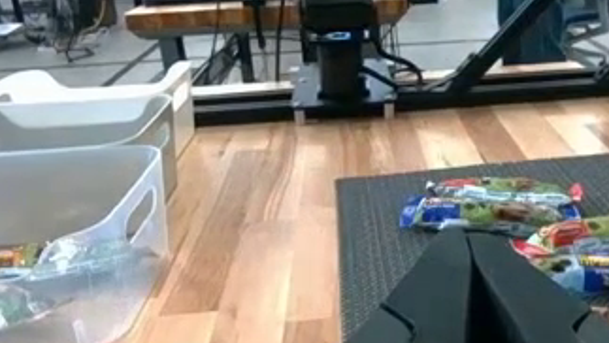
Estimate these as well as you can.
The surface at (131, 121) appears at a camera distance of 63.1 cm.
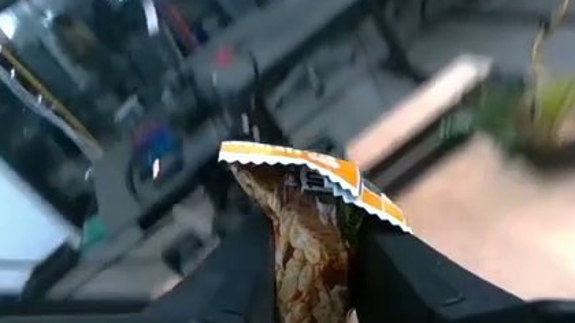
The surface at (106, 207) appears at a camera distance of 101.5 cm.
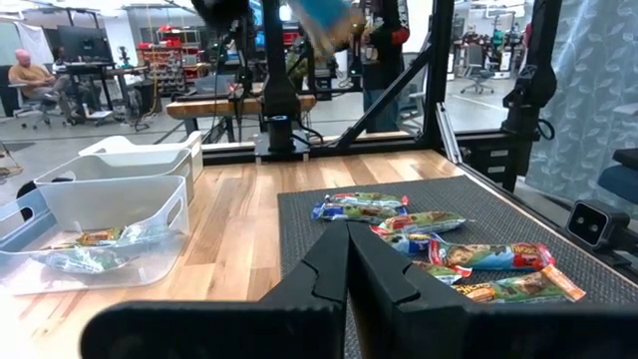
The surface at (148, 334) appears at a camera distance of 3.4 cm.
